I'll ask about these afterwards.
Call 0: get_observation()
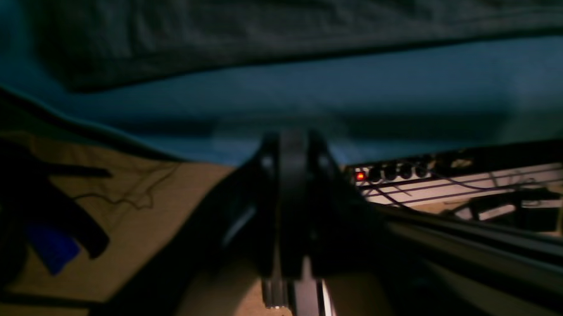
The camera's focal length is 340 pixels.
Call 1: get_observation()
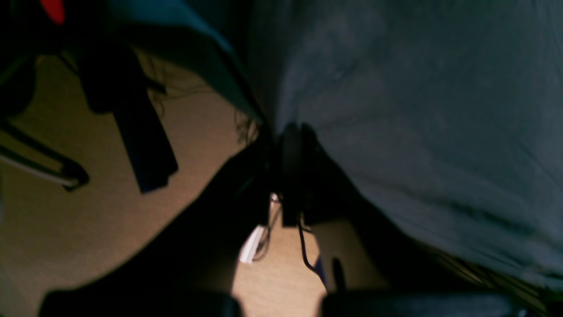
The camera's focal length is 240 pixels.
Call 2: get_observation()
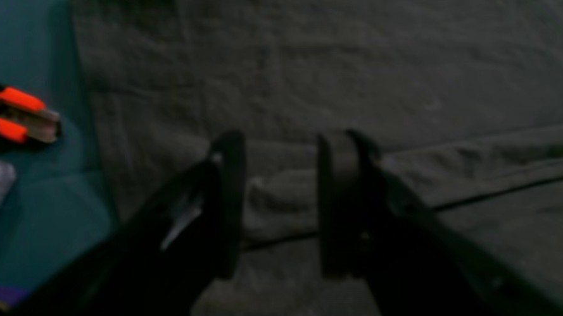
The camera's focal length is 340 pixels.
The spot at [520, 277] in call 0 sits 7 in from the camera.
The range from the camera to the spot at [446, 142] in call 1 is 7 in.
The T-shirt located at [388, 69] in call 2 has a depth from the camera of 10 in.
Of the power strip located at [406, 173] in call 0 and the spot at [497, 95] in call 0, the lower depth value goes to the spot at [497, 95] in call 0.
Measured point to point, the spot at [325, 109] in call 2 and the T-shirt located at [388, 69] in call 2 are 2 in apart.
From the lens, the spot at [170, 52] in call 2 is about 10 in away.
